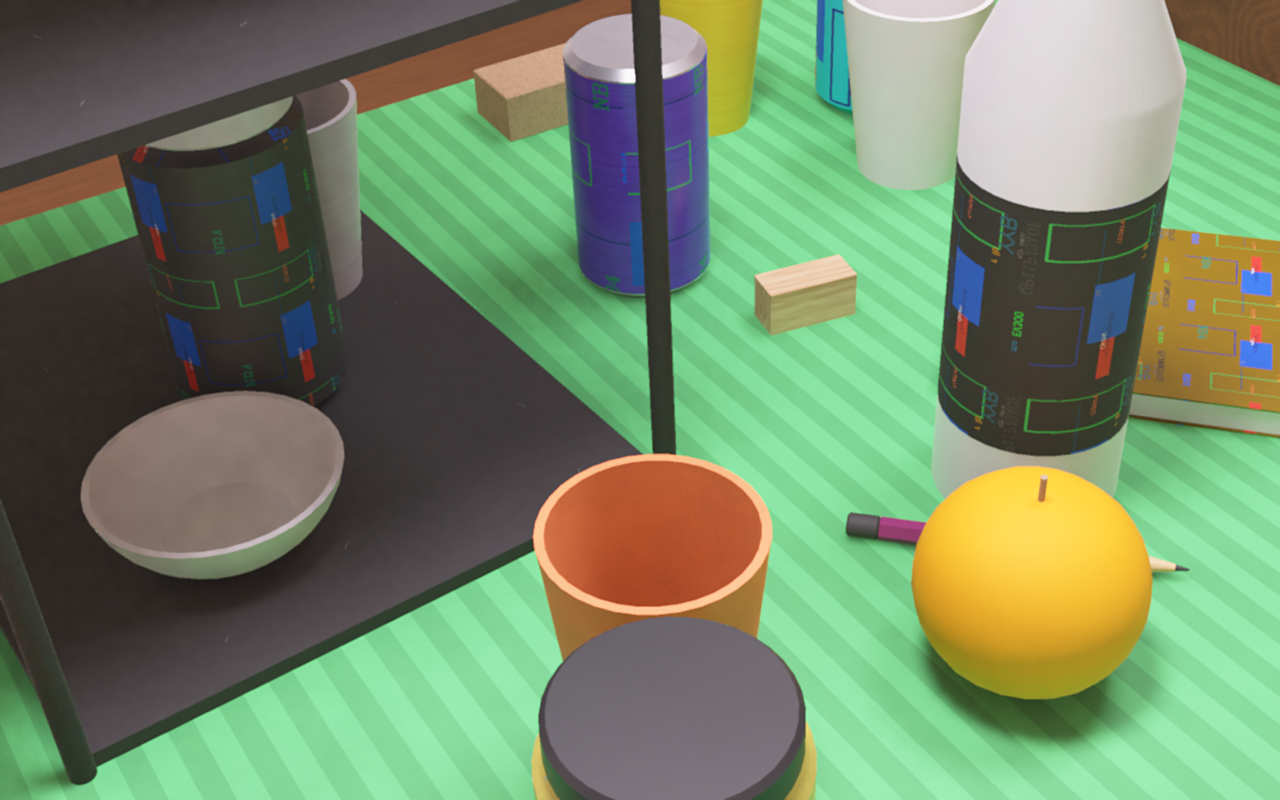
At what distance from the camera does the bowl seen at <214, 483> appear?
About 70.3 cm from the camera.
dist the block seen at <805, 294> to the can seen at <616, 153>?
Roughly 10.9 cm.
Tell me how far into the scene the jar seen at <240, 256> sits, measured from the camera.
Estimated at 68.2 cm.
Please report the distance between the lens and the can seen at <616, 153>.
Close to 76.9 cm.
